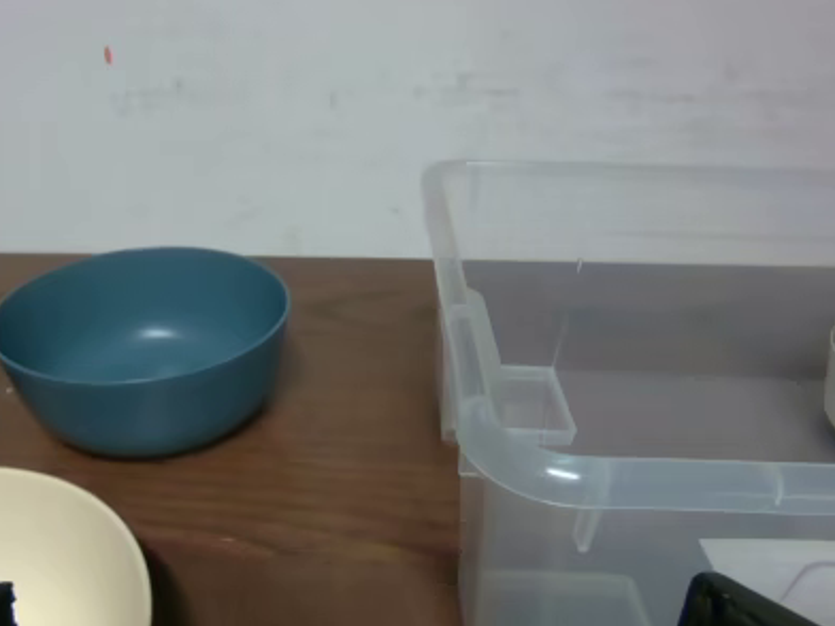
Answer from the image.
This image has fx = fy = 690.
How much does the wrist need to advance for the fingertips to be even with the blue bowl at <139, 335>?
360 mm from the fingertips.

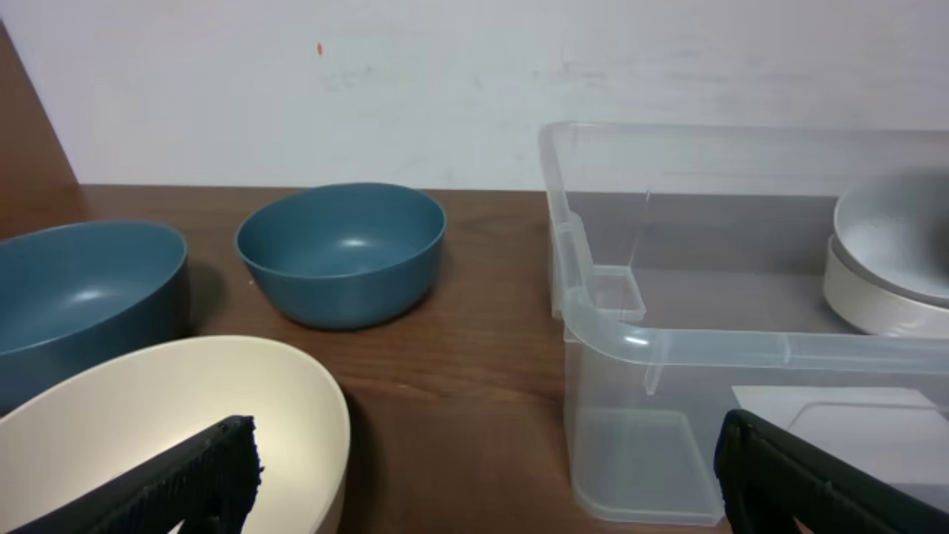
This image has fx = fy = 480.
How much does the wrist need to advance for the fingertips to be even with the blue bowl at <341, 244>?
360 mm from the fingertips.

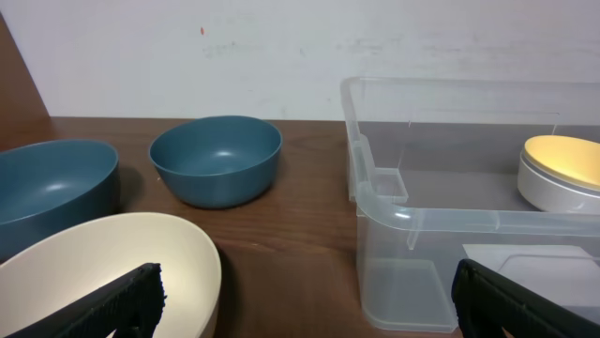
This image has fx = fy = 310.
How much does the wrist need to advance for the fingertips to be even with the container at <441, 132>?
318 mm from the fingertips.

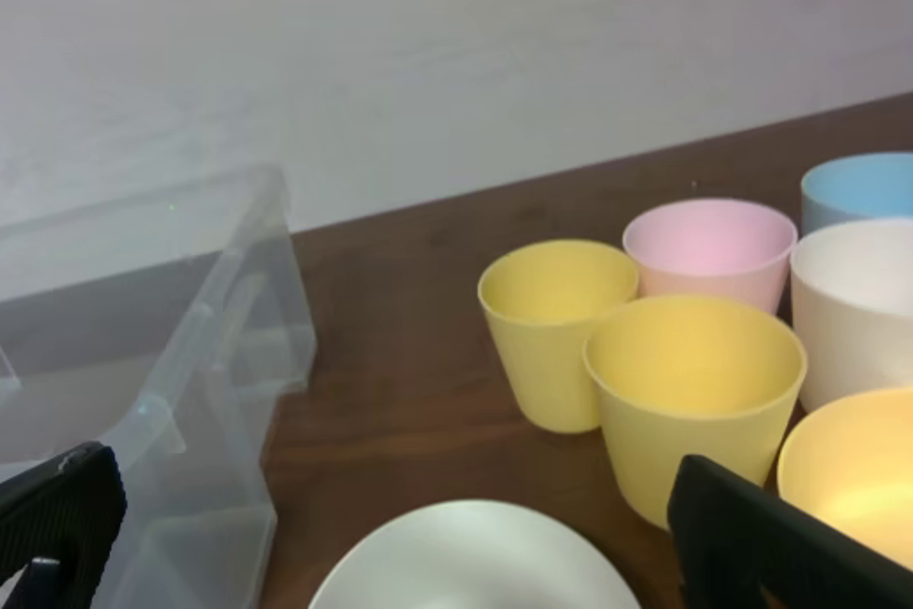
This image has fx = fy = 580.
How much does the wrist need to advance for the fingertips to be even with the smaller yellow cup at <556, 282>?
220 mm from the fingertips.

